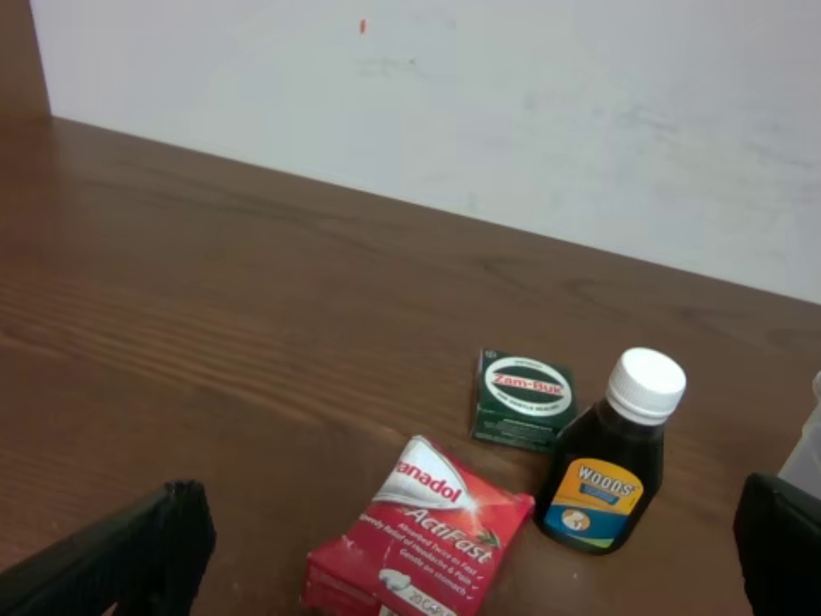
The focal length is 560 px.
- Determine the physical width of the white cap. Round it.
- 3 cm
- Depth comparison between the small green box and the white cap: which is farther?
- the small green box
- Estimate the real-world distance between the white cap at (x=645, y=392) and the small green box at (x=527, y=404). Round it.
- 11 cm
